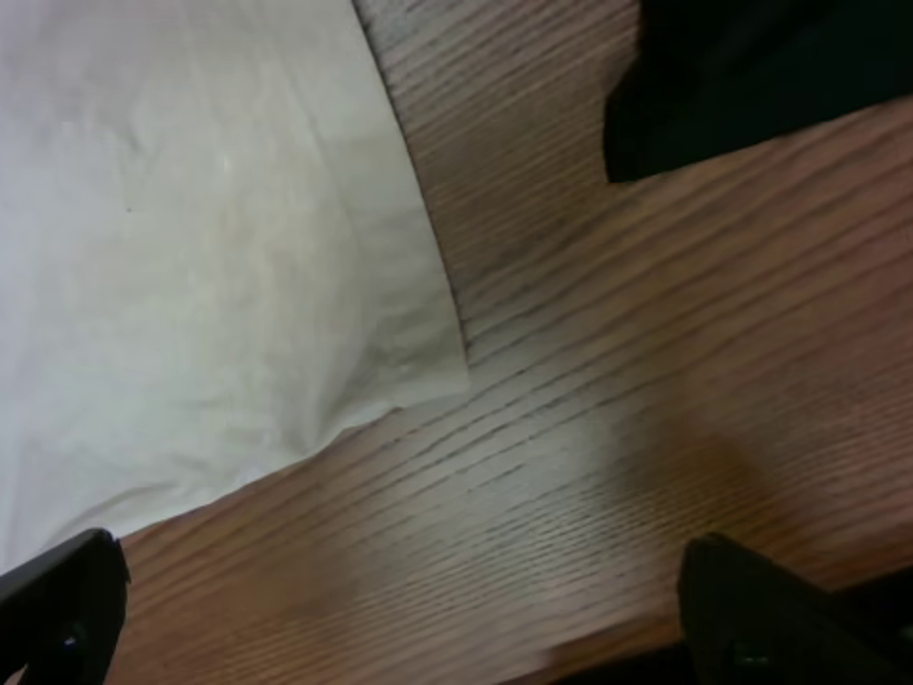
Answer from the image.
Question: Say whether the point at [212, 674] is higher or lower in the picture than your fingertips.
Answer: In the picture, the point at [212, 674] appears lower than the fingertips.

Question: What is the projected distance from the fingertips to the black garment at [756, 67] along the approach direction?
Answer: The black garment at [756, 67]: 132 millimeters.

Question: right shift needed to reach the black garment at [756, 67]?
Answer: Yes

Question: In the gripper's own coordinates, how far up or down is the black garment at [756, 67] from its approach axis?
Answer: It's 69 millimeters up in the gripper's frame.

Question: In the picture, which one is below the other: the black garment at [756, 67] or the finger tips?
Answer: In the picture, the finger tips are below the black garment at [756, 67].

